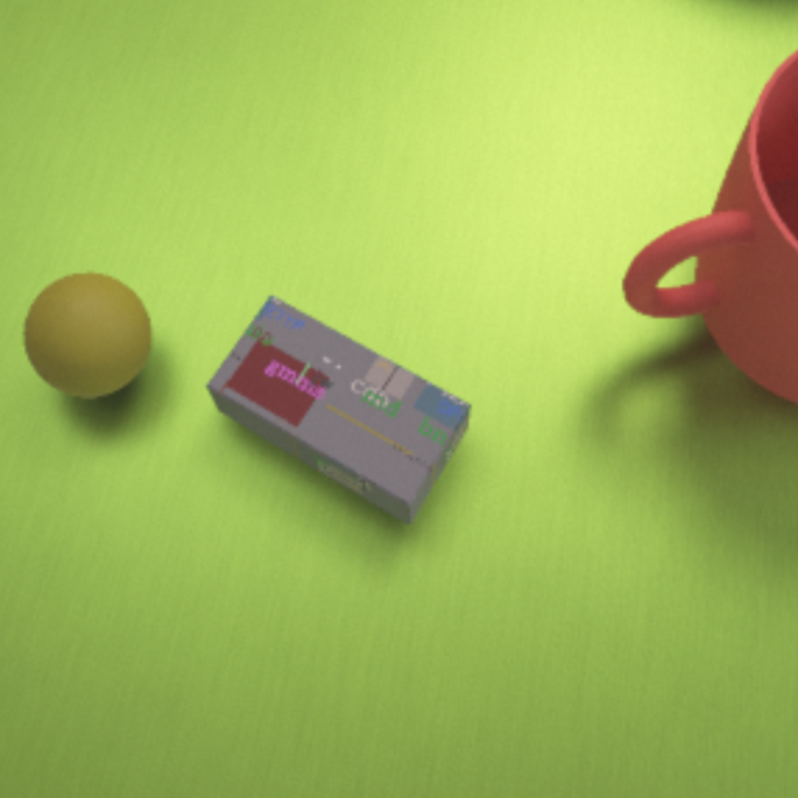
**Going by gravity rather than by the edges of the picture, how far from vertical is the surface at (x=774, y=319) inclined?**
Roughly 3 degrees

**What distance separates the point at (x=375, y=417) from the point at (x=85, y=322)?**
Roughly 9 cm

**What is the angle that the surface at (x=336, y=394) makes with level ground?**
Roughly 0 degrees

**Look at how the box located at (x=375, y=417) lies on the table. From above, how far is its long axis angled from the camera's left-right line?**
Roughly 31 degrees

